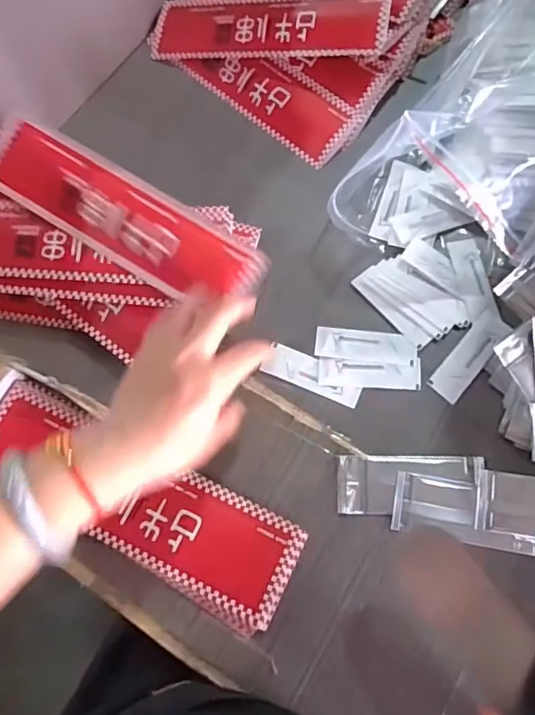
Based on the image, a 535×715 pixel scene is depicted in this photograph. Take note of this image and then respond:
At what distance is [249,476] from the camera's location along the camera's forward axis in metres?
0.465

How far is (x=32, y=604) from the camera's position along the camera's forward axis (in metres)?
1.061

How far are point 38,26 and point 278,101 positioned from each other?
0.243 meters

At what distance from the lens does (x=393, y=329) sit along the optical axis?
0.490 m

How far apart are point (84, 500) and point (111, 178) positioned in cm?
28.5

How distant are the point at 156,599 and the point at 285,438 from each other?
0.165 metres

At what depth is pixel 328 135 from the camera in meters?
0.541

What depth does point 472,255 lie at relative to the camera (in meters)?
0.495

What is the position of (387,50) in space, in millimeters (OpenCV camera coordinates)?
(124, -316, 516)

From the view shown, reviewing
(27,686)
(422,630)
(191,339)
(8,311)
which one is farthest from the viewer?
(27,686)

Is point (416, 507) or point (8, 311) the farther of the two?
point (8, 311)

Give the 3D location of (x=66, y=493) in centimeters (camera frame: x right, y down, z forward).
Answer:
(-11.3, 7.6, 31.6)

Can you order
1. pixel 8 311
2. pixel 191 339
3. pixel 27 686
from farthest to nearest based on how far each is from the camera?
pixel 27 686, pixel 8 311, pixel 191 339

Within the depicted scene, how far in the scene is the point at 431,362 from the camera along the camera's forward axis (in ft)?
1.567

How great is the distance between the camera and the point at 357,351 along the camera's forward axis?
0.486m

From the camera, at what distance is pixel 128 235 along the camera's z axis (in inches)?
18.46

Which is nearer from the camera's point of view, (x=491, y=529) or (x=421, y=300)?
(x=491, y=529)

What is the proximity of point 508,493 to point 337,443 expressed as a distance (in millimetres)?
146

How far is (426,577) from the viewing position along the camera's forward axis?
43.1 cm

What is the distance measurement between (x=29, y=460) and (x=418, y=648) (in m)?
0.318

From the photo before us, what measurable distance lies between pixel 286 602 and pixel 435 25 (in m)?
0.619

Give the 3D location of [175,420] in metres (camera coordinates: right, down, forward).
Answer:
(-0.056, 0.038, 0.340)
